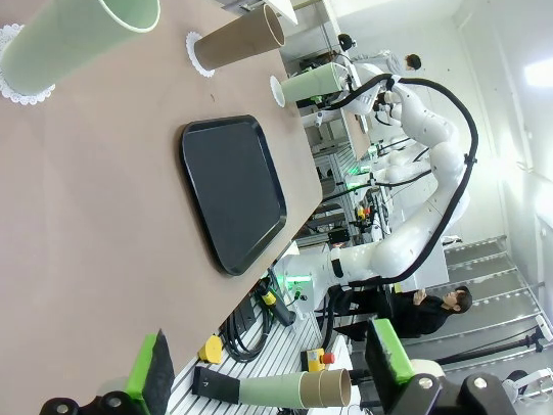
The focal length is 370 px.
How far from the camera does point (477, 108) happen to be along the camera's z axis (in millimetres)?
4540

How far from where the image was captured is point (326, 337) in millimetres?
1250

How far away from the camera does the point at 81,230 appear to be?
352 millimetres

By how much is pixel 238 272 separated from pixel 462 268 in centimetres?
535.8

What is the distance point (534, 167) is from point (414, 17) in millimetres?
2340

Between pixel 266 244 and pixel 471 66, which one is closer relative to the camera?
pixel 266 244

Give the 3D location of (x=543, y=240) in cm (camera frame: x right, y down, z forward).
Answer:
(312.2, 39.5, 354.0)

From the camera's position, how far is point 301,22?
3.77 meters

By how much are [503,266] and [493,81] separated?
260.1 centimetres

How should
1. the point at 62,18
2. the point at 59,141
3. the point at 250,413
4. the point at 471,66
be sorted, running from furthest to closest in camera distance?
the point at 471,66 > the point at 250,413 > the point at 59,141 > the point at 62,18

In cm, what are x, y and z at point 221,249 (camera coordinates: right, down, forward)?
(-8.9, 6.9, 59.5)

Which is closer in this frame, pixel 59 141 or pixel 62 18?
pixel 62 18

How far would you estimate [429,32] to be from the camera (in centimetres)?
435.5

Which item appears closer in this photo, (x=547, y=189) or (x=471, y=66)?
(x=547, y=189)

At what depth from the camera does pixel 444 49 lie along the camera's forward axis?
14.408ft

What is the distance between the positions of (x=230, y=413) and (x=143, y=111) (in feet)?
2.11

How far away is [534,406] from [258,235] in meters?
3.42

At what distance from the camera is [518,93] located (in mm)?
3295

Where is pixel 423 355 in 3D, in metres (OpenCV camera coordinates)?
(1.692, 1.699, 3.804)

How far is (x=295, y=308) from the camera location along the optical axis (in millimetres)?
1113

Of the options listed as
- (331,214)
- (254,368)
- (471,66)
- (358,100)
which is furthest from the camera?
(471,66)

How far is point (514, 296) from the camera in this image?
3.87 metres

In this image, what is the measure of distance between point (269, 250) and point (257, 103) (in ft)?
1.21
